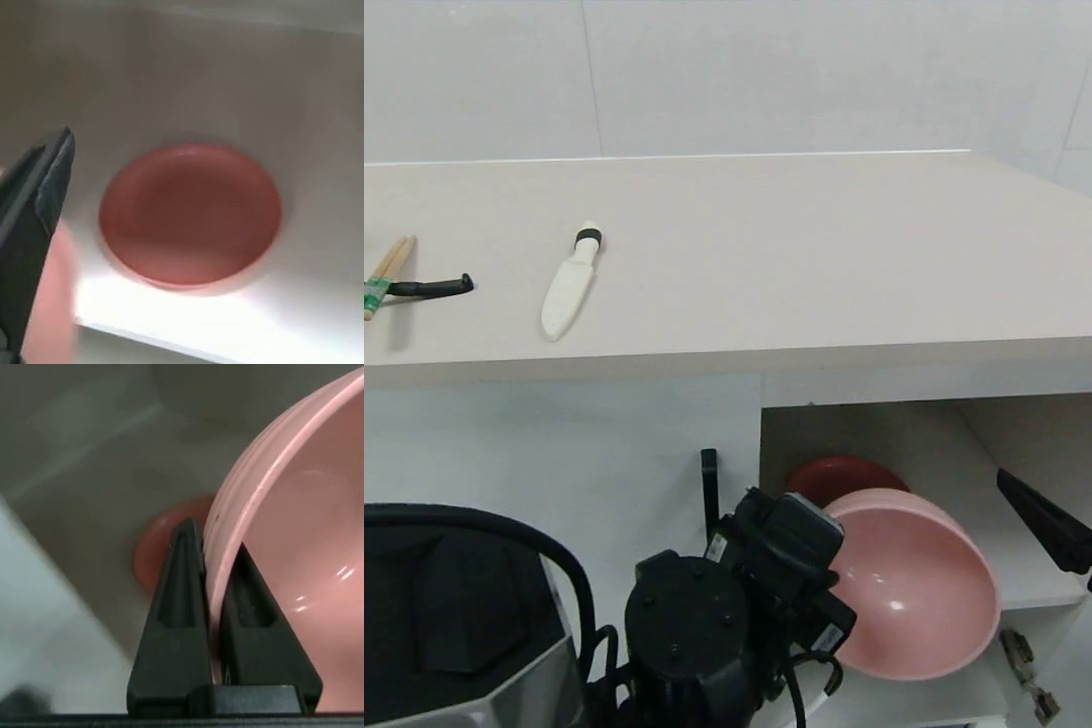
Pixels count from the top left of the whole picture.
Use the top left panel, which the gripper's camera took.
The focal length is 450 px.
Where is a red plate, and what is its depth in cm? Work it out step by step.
Position in the image: (189, 214)
Edge pixels: (99, 217), (282, 217)
Span in the image = 282 - 99 = 183 px
Real span ≈ 16.0 cm
Distance = focal length × real span / span in the image = 450 × 16.0 / 183 = 39.3 cm
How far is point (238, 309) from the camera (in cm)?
34.8
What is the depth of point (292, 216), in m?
0.400
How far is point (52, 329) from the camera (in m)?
0.160
